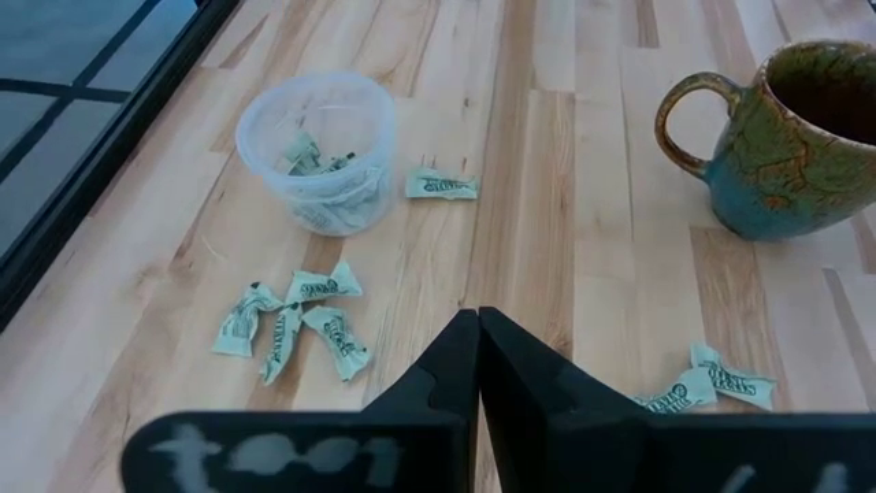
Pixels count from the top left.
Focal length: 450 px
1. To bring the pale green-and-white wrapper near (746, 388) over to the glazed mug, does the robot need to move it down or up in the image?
up
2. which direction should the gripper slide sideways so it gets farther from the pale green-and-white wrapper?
left
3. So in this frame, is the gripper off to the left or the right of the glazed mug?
left
